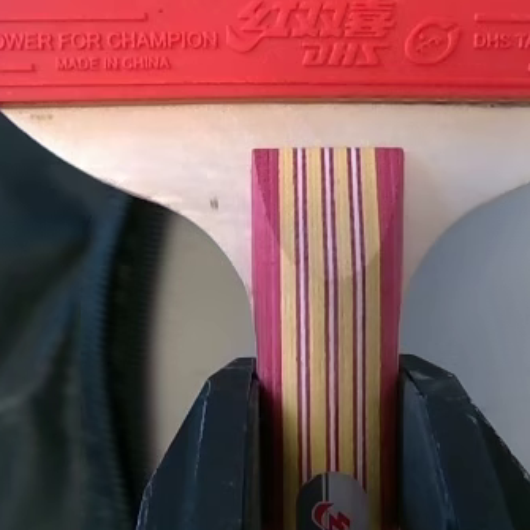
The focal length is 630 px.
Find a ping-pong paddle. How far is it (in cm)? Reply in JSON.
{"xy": [464, 76], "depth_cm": 10.2}
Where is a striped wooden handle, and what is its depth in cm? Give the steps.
Location: (326, 206)
Endpoints: (263, 391), (394, 390)
Apparent size = √((394 − 263)² + (391 − 390)²) = 131 px
Real size ≈ 2.2 cm
Distance from the camera = focal length × real size / apparent size = 630 × 2.2 / 131 = 10.6 cm
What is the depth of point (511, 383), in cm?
17.0
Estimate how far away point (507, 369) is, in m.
0.171
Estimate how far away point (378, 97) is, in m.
0.104
